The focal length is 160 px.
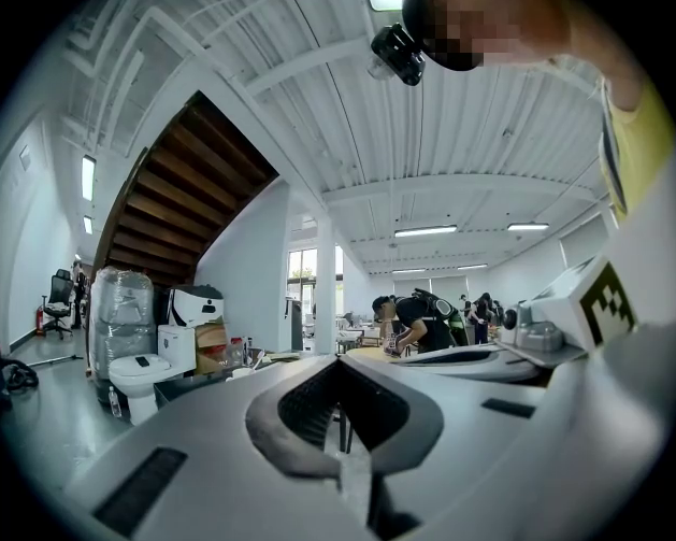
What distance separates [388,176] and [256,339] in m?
2.625

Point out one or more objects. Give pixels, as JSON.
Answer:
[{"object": "toilet", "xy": [134, 376]}]

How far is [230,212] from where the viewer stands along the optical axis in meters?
1.872

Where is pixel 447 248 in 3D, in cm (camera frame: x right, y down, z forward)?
(303.0, -60.5, 399.4)

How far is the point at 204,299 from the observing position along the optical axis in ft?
4.492

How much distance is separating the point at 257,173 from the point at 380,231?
279.3 centimetres

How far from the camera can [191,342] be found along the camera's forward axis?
0.965m

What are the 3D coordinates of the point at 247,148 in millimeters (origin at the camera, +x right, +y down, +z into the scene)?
(-983, -1339, 1404)

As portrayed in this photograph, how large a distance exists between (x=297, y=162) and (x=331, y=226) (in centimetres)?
118.0

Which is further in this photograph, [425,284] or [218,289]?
[425,284]

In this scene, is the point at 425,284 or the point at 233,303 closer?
the point at 233,303

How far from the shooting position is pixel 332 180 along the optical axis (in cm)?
215.8

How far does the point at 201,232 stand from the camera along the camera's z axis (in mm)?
1767

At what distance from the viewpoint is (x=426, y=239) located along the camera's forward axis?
3.619m

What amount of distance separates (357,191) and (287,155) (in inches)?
43.85

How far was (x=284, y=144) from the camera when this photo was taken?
1.342 meters

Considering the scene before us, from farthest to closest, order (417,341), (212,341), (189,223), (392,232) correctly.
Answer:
(392,232), (189,223), (417,341), (212,341)

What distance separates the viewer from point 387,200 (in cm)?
254.8
